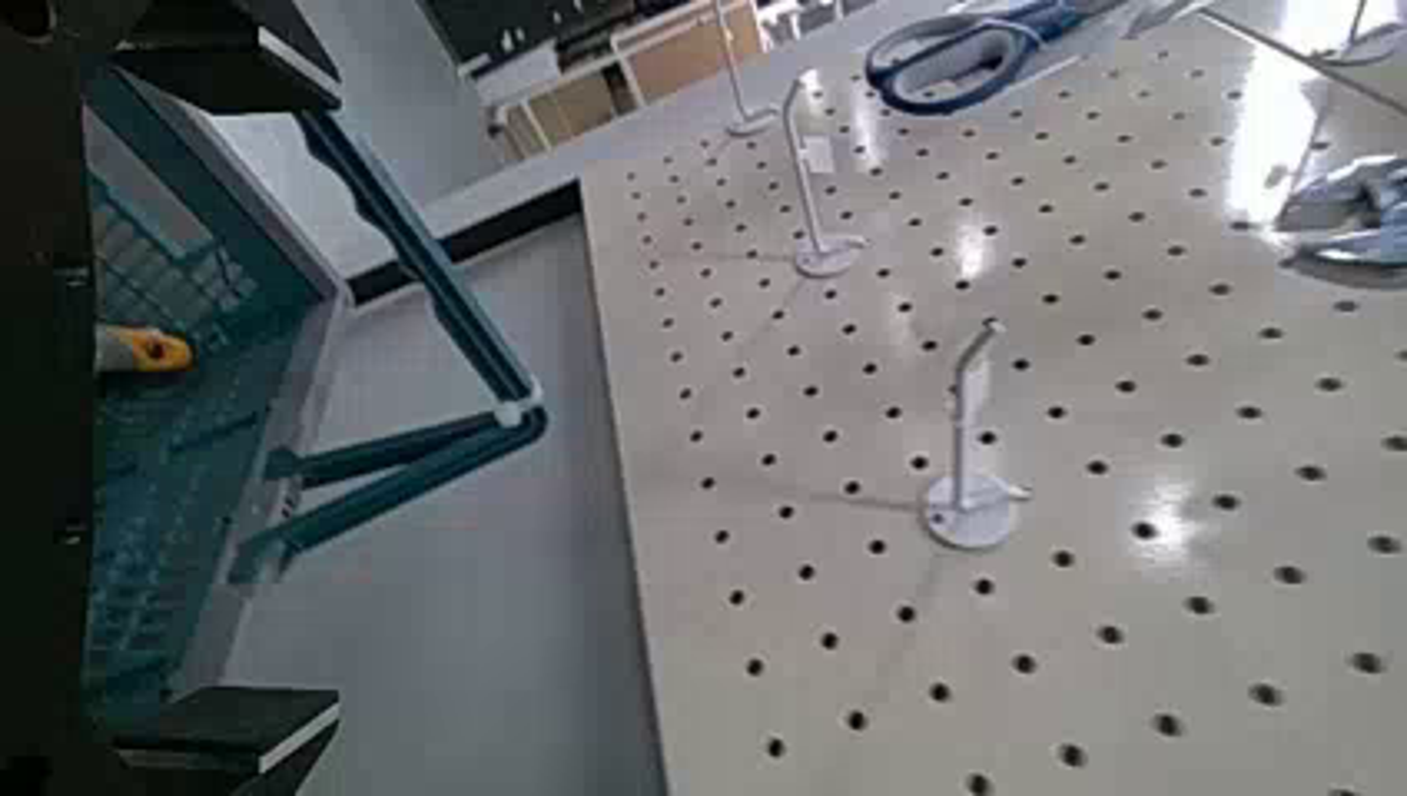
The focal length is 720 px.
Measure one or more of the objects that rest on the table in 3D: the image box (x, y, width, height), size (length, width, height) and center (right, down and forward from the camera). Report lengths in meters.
1. white pegboard hook: [923, 318, 109, 233], [0.031, 0.031, 0.118], [0.094, 0.028, 0.255] m

